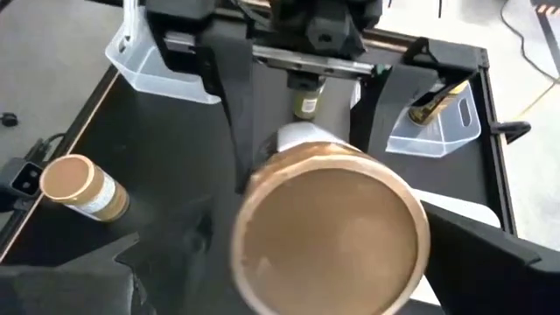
How far the fingers are from the tan lid at pixel [331, 241]? Use metres.
=> 0.026
